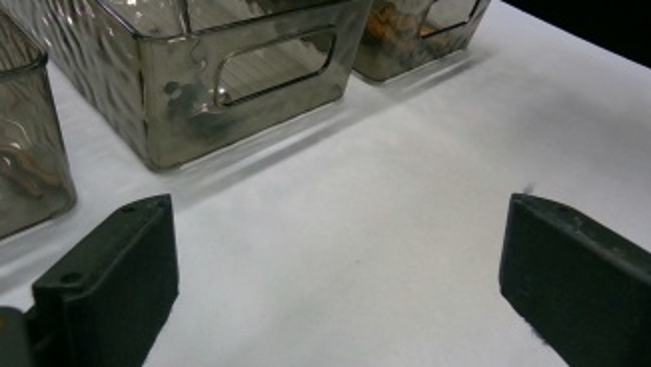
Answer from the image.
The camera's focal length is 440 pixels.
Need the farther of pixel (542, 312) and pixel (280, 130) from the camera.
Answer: pixel (280, 130)
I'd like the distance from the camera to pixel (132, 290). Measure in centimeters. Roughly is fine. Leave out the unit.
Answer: 7
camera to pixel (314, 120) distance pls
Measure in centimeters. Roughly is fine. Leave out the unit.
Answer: 28
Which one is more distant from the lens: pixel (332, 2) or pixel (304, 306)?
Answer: pixel (332, 2)
